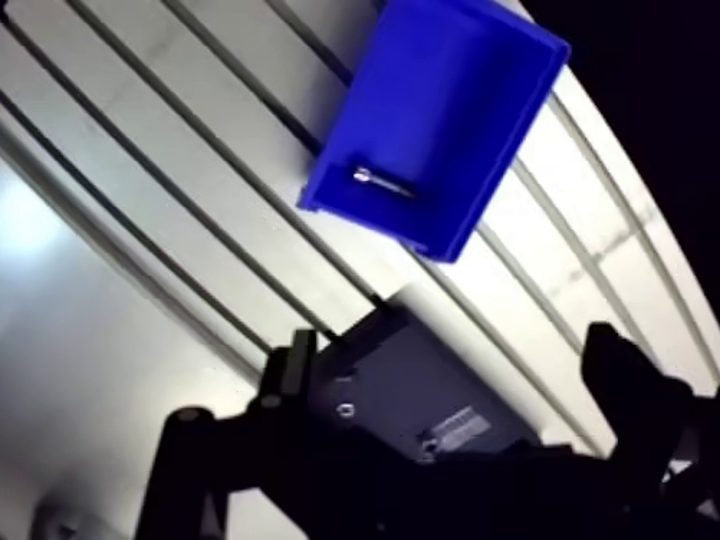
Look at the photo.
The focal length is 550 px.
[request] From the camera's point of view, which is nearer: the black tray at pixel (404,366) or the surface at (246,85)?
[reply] The surface at (246,85)
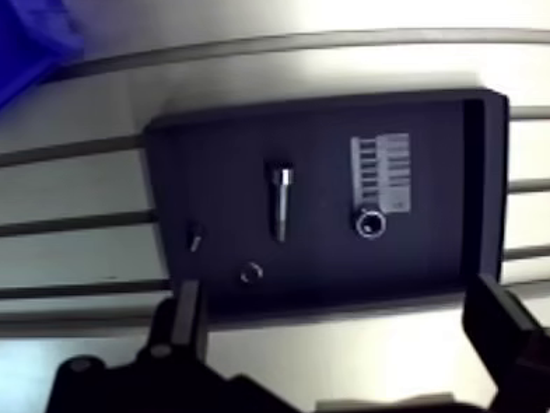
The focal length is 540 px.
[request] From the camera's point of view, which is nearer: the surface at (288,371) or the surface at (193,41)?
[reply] The surface at (193,41)
